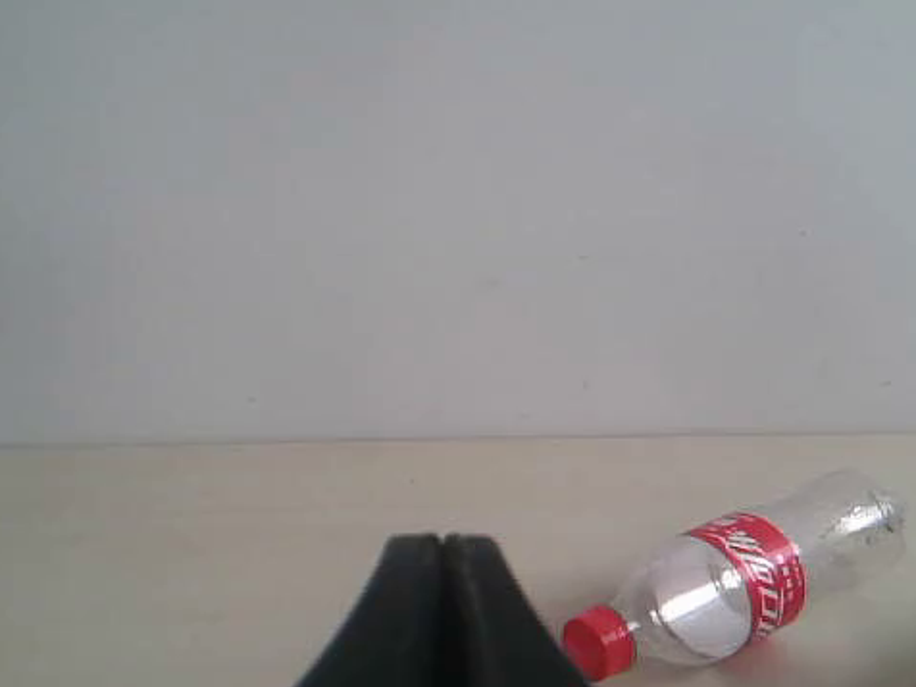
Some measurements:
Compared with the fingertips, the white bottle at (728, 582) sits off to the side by 13.6 centimetres right.
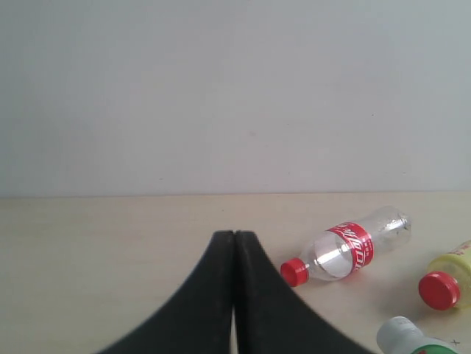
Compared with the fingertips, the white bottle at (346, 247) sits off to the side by 13.9 centimetres right.
